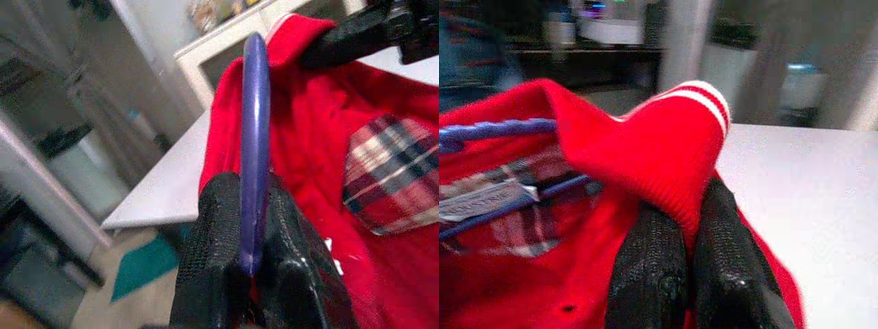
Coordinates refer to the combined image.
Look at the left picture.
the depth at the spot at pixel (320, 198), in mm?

210 millimetres.

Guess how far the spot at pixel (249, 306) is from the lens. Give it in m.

0.062 metres.

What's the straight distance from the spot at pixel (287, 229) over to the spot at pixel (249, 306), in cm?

1.9 centimetres.

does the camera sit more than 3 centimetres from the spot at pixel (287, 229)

Yes.

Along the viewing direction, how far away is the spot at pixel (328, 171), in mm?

205 millimetres.

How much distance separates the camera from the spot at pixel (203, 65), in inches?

40.7 inches.

